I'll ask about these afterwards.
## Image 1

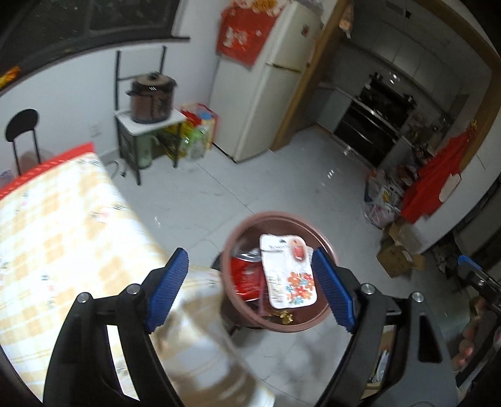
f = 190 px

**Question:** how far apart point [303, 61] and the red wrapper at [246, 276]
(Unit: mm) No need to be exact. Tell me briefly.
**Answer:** About 1523 millimetres.

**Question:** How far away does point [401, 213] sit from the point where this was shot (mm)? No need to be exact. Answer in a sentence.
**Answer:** Point [401, 213] sits about 1326 millimetres away.

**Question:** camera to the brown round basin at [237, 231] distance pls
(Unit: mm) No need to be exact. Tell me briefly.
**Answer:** 367 millimetres.

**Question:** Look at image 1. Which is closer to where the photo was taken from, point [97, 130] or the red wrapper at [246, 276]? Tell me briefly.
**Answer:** The red wrapper at [246, 276], by the look of it.

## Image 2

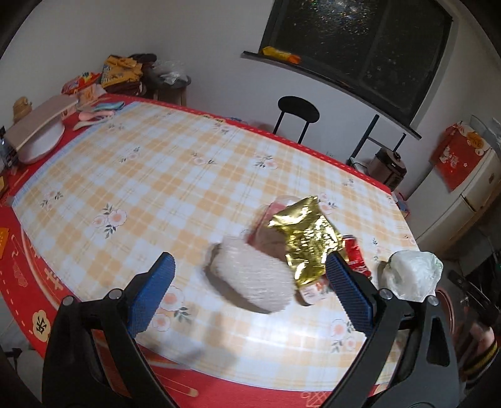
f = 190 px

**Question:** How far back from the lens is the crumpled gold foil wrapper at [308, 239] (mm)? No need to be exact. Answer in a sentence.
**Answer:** It's about 268 millimetres away.

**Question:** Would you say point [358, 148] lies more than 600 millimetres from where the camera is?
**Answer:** Yes.

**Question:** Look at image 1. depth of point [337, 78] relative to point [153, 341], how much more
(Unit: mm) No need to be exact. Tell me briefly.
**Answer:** Roughly 2396 millimetres farther from the camera.

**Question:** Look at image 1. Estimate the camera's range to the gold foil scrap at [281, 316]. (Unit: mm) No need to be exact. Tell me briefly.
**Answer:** Looks like 356 millimetres.

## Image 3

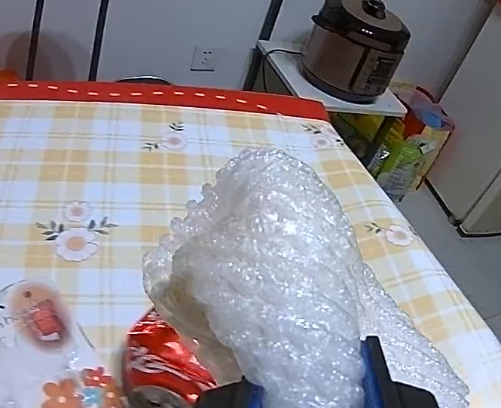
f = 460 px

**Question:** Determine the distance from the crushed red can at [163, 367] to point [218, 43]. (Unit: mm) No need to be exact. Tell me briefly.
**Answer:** Straight line: 1344 millimetres.

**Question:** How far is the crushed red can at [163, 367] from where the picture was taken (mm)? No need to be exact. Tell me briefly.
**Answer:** Around 295 millimetres.

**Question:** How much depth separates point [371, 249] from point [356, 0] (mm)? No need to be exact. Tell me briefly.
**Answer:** About 773 millimetres.

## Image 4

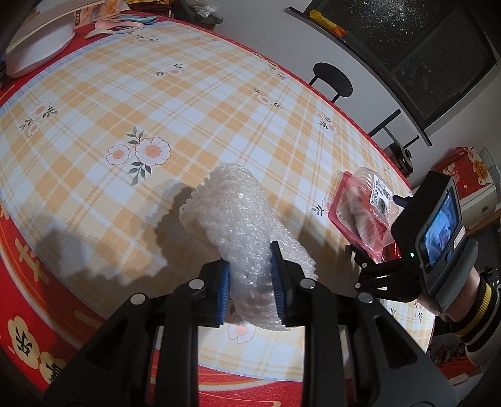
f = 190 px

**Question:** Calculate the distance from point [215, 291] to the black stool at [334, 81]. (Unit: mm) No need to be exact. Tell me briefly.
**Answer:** 1100 millimetres

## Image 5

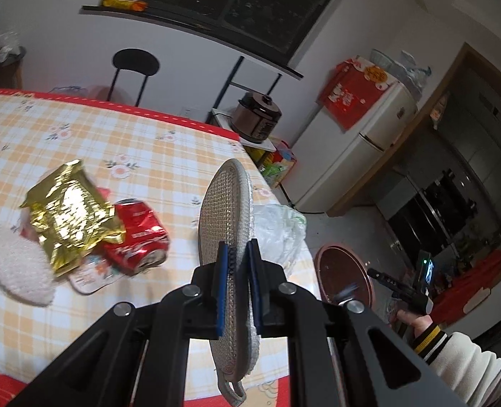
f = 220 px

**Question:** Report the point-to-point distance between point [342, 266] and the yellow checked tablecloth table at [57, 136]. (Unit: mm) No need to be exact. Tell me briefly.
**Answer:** Close to 843 millimetres.

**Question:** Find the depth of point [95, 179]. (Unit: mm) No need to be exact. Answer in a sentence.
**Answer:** The camera is 321 millimetres from point [95, 179].

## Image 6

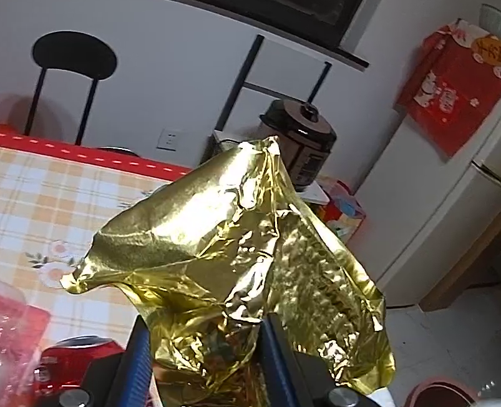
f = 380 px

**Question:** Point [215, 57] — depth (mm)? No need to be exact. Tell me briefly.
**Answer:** 1363 millimetres from the camera.

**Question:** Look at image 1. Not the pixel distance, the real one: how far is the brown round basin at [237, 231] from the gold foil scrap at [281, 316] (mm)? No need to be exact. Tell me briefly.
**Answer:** Just about 210 millimetres.

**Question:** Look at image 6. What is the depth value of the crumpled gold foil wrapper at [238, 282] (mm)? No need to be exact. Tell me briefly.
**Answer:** About 130 millimetres from the camera.

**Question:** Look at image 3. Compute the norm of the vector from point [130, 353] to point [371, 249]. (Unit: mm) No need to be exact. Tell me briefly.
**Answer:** Looks like 263 millimetres.

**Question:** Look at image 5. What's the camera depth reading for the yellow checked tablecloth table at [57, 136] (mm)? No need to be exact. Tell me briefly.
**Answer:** Around 315 millimetres.

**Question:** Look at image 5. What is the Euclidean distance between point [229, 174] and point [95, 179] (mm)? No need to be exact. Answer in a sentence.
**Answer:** They're about 316 millimetres apart.

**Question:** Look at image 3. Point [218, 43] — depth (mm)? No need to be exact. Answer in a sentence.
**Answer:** Its depth is about 1476 millimetres.

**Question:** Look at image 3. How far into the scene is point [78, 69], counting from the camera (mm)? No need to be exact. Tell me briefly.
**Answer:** Looks like 1348 millimetres.

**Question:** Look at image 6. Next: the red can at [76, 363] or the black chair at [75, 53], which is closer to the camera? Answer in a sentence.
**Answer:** That's the red can.

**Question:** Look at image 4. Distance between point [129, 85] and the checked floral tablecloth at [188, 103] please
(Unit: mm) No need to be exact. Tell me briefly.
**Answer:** About 101 millimetres.

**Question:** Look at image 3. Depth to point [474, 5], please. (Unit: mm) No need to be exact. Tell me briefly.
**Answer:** Estimated at 1608 millimetres.

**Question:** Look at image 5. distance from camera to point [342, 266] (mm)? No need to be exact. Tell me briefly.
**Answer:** Approximately 645 millimetres.

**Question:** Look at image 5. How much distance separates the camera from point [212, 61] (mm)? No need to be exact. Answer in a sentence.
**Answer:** Point [212, 61] sits about 1164 millimetres away.

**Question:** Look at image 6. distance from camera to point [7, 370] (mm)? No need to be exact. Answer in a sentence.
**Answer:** The camera is 244 millimetres from point [7, 370].

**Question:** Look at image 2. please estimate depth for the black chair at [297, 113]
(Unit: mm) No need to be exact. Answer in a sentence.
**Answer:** The black chair at [297, 113] sits about 995 millimetres away.

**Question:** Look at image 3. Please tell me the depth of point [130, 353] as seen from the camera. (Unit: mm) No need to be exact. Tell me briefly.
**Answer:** 299 millimetres or so.

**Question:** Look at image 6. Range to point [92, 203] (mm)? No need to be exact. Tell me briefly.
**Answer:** Depth: 476 millimetres.

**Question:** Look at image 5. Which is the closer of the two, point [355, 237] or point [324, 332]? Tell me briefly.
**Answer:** Point [324, 332].

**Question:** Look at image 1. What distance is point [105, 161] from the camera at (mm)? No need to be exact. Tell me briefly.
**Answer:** About 1152 millimetres.

